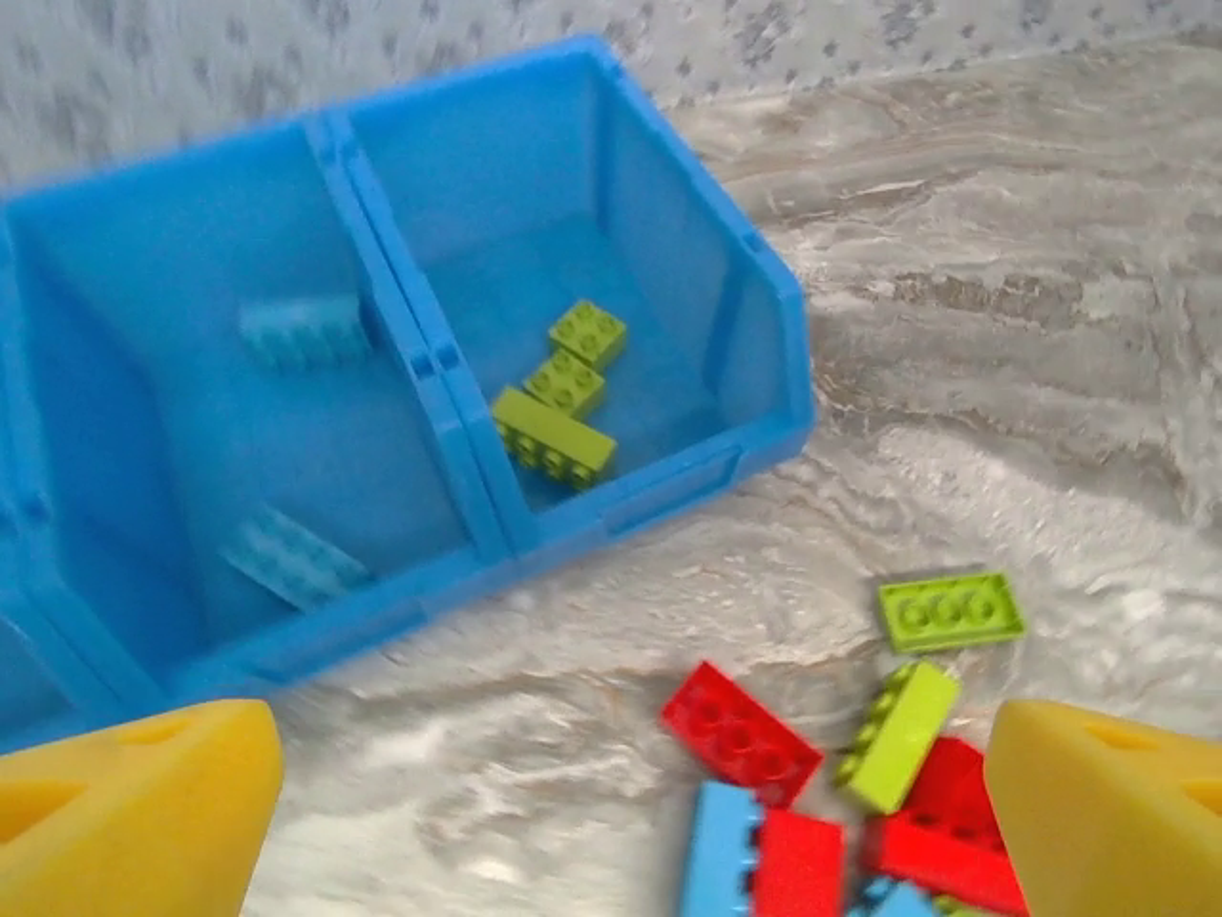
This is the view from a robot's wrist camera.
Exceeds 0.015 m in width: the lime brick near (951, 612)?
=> Yes.
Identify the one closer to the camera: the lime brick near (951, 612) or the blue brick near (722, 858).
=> The blue brick.
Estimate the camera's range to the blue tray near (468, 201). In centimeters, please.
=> 43.6 cm.
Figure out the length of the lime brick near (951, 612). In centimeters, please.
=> 6.4 cm.
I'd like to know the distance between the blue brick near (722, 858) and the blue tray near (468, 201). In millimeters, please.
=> 362 mm.
